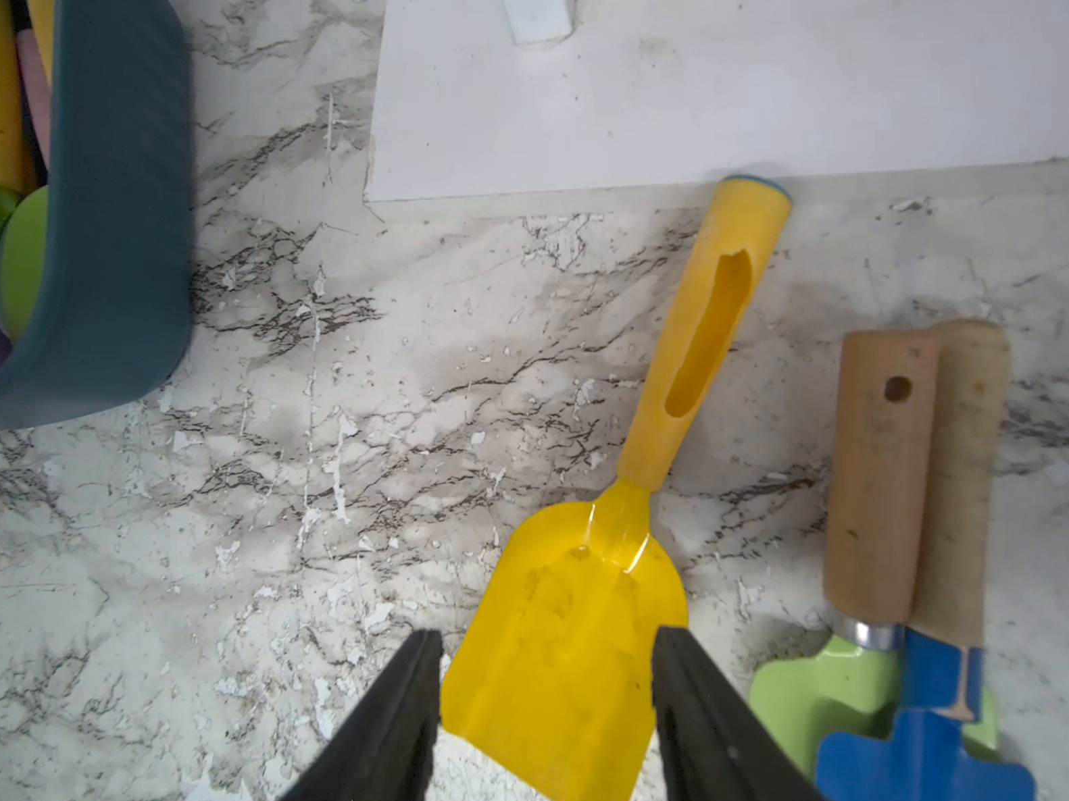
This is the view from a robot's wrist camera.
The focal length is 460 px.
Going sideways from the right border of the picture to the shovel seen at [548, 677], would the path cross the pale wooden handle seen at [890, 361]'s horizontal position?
yes

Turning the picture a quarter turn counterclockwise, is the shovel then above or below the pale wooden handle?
below

